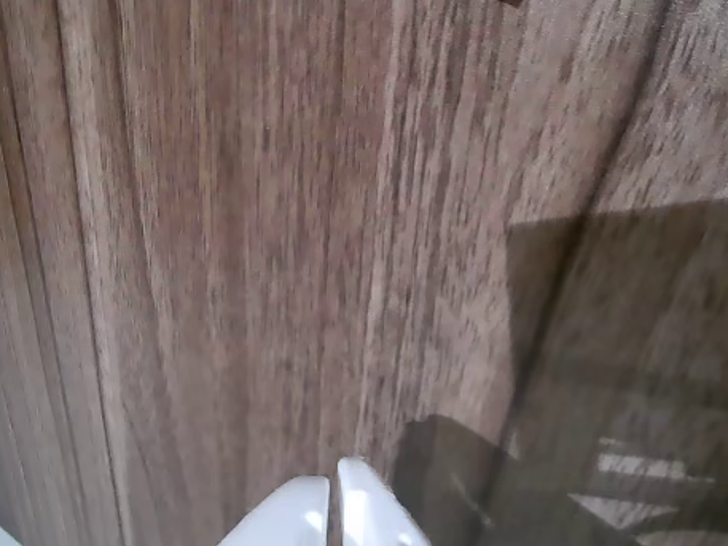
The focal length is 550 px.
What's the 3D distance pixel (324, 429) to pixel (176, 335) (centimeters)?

6.0

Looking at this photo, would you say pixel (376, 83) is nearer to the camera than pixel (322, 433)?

yes

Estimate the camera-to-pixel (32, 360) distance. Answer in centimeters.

23.6

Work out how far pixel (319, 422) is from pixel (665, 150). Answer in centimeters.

10.6

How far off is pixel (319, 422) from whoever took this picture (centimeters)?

16.0

